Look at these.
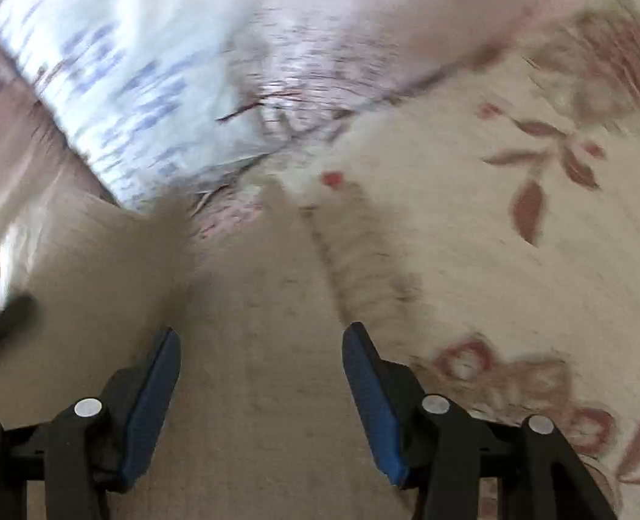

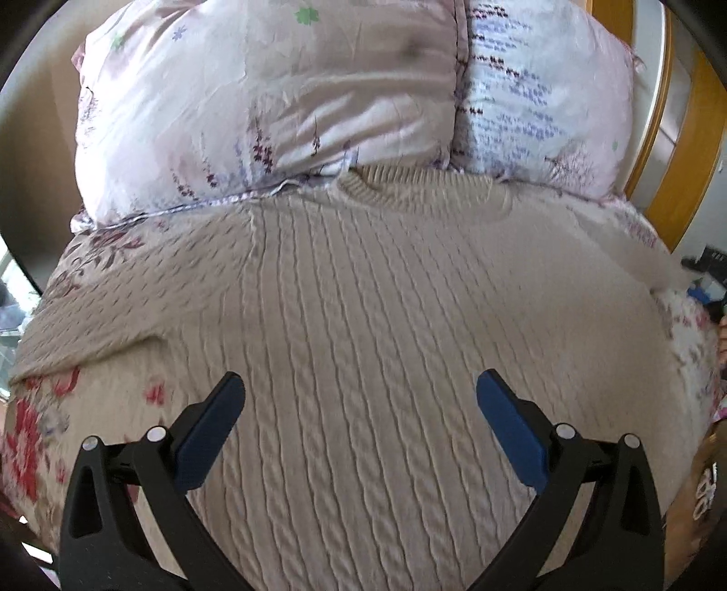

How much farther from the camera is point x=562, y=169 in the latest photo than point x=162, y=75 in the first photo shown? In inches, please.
4.6 inches
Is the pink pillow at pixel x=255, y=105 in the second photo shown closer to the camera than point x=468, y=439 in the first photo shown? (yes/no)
no
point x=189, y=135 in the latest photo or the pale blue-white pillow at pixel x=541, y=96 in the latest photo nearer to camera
point x=189, y=135 in the latest photo
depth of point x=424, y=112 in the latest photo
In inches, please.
10.6 inches
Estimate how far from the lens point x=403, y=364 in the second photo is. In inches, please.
6.8 inches
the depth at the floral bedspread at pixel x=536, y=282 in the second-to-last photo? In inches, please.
5.8 inches
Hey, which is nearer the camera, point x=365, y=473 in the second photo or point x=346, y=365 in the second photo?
point x=365, y=473 in the second photo
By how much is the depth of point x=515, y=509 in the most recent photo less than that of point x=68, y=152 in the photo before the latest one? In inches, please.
7.0 inches
